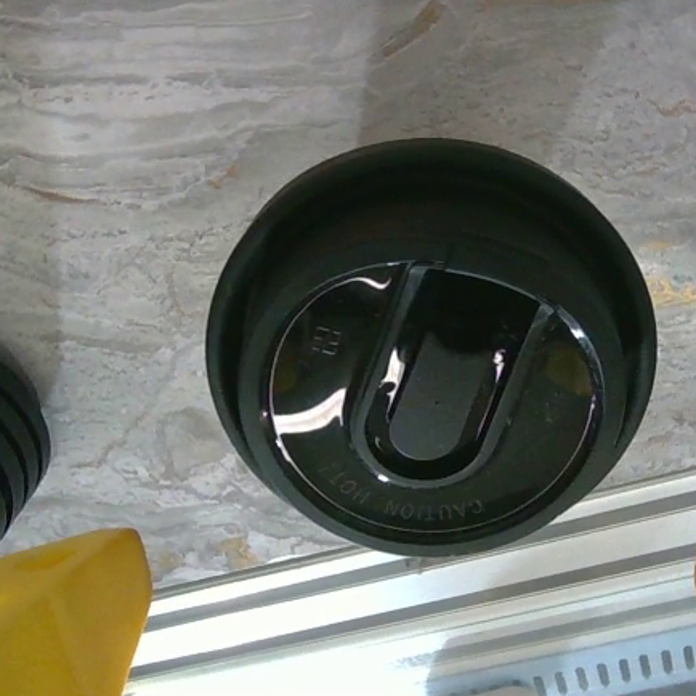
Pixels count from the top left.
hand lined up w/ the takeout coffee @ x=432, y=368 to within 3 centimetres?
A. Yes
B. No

A

